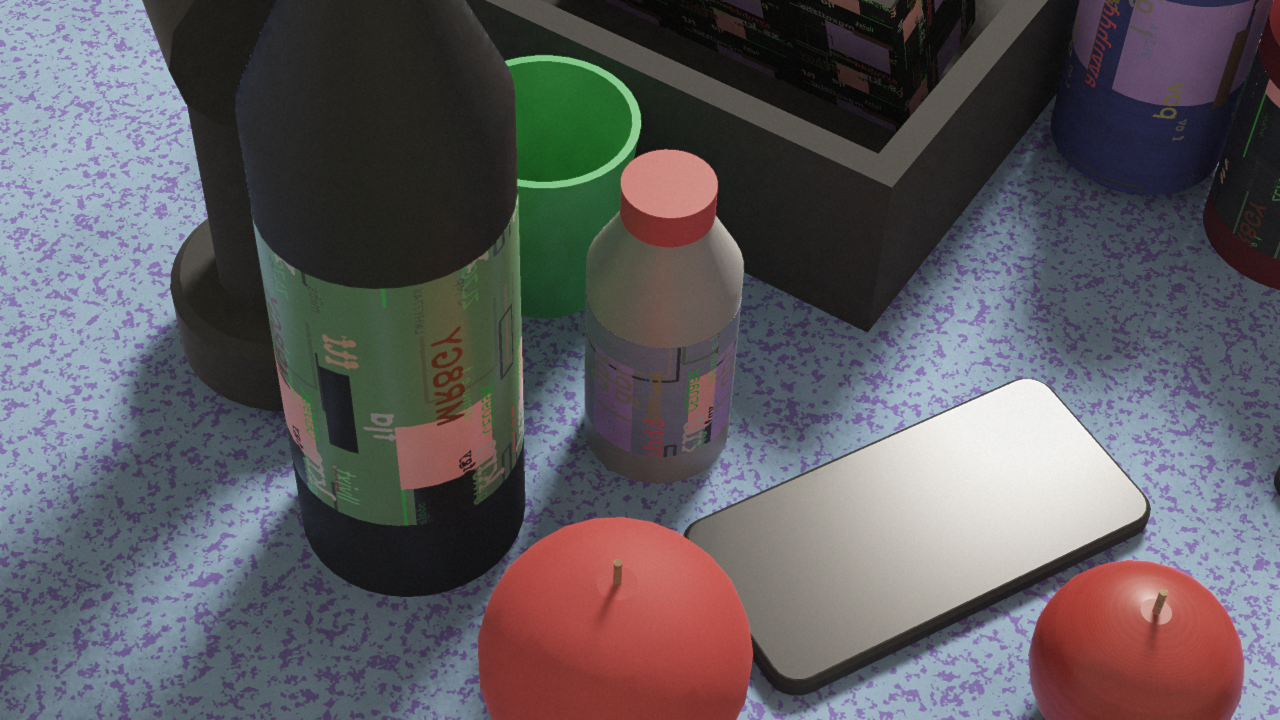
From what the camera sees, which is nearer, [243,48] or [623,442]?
[243,48]

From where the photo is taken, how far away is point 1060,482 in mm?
706

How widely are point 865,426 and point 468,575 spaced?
0.503 ft

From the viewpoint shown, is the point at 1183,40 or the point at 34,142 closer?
the point at 1183,40

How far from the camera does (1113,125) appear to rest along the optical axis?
30.79 inches

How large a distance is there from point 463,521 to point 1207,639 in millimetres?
231

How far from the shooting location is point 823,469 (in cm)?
70.7

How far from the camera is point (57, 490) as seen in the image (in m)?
0.702

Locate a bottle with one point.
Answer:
[661,323]

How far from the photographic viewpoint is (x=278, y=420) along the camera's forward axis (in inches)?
28.53

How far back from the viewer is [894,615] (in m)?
0.669

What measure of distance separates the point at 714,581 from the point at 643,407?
0.092 metres

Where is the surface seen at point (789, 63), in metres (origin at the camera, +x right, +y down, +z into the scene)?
(0.060, -0.119, 0.826)

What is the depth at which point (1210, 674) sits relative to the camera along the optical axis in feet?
1.988

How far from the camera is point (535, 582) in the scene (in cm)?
59.8

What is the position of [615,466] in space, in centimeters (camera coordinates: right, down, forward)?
(-0.8, 3.7, 71.1)

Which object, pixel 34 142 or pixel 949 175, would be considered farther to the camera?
pixel 34 142
